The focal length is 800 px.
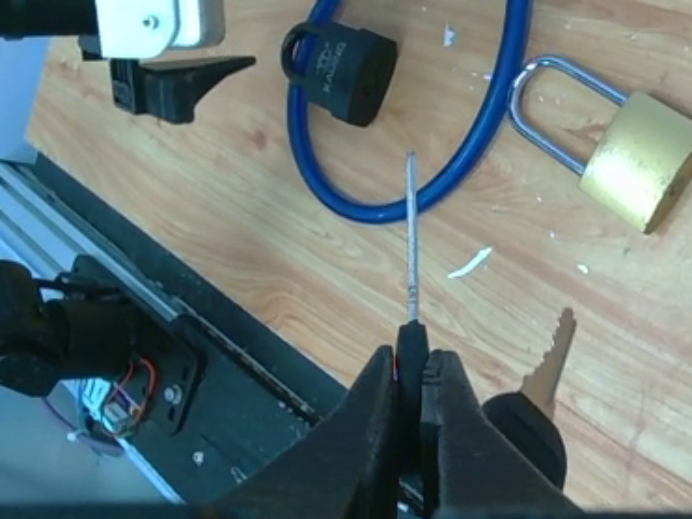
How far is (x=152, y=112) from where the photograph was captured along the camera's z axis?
43.4cm

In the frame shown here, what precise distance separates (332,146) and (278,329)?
132 millimetres

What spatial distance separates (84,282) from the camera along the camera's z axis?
2.276 feet

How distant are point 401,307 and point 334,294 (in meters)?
0.059

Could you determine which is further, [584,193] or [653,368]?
[584,193]

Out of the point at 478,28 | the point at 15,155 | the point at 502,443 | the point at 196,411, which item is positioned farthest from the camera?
the point at 15,155

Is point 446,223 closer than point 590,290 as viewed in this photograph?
No

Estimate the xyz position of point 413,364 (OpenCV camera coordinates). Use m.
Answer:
(0.012, 0.018, 0.134)

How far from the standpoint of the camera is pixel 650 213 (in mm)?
364

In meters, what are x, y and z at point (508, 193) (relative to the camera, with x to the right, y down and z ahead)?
(0.091, -0.037, 0.439)

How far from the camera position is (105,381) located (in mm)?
663

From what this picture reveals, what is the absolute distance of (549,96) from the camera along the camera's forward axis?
424 millimetres

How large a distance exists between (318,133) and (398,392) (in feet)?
1.450

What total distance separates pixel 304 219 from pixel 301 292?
0.162ft

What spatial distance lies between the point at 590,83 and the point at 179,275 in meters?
0.376

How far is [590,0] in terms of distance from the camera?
1.348 feet

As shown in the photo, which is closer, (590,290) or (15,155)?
(590,290)

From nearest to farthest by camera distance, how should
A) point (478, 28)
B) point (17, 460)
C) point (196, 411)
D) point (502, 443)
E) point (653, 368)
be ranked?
point (502, 443) < point (653, 368) < point (478, 28) < point (196, 411) < point (17, 460)

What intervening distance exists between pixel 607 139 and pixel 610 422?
0.464ft

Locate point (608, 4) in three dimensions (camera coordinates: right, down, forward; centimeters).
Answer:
(13.7, -13.3, 40.3)

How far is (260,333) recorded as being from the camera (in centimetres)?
58.6

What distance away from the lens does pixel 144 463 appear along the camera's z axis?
2.169 feet

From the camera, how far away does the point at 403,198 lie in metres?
0.486
